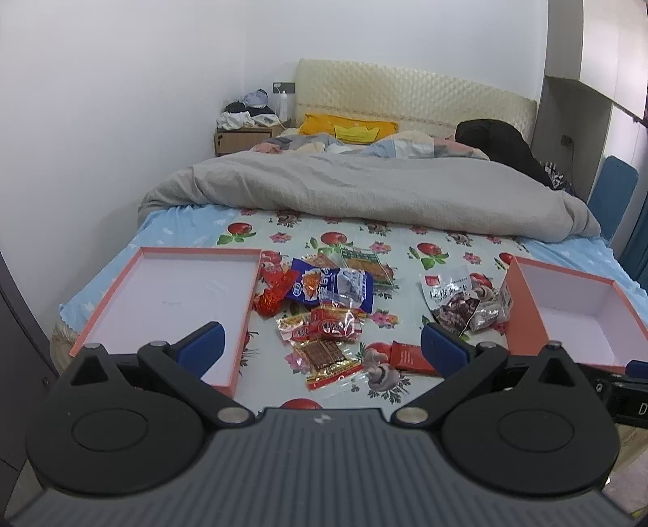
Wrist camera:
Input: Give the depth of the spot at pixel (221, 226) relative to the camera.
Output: Roughly 0.812 m.
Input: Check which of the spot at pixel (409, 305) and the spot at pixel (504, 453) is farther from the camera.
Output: The spot at pixel (409, 305).
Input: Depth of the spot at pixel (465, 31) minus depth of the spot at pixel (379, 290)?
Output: Roughly 0.949 m.
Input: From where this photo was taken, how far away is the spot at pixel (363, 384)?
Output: Roughly 0.431 m.
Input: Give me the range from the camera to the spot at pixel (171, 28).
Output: Roughly 1.071 m.
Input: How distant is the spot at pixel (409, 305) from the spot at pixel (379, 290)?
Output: Roughly 0.071 m.
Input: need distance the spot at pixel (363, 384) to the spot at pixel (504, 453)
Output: Roughly 0.420 m.
